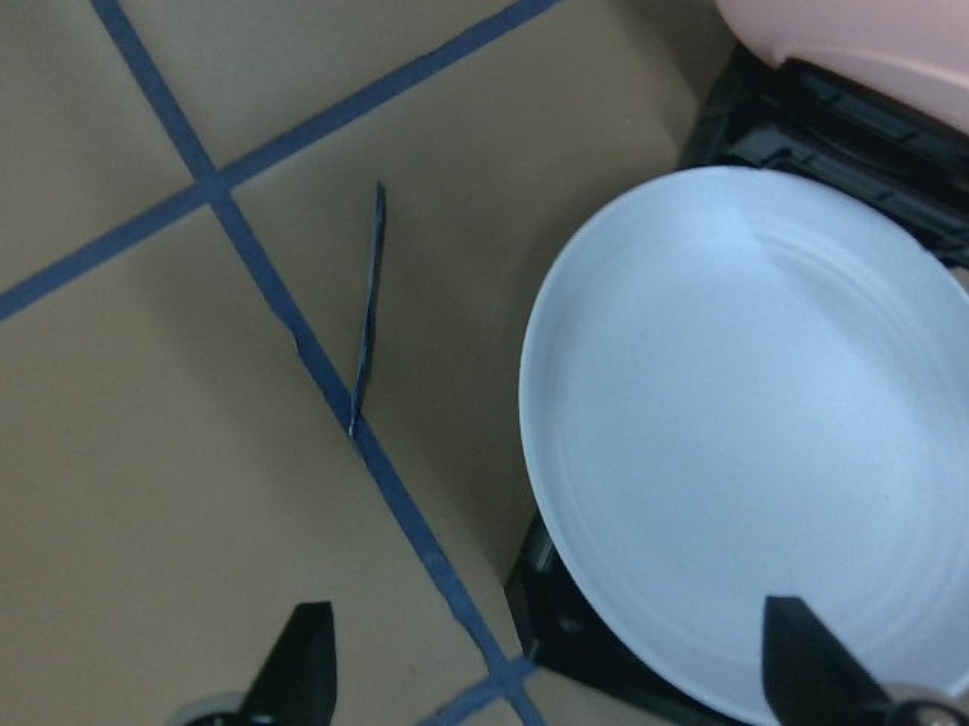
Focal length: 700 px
Prompt: How much approach distance remains between the fingertips and the plate at x=745, y=381?
Response: ~0.130 m

Prompt: Left of the end effector or right of it, where's the plate at x=745, y=381?
Response: Right

Prompt: Vertically, in the tool's frame, how far is it from the tool tip's line to the plate at x=745, y=381?
Response: 0.037 m up

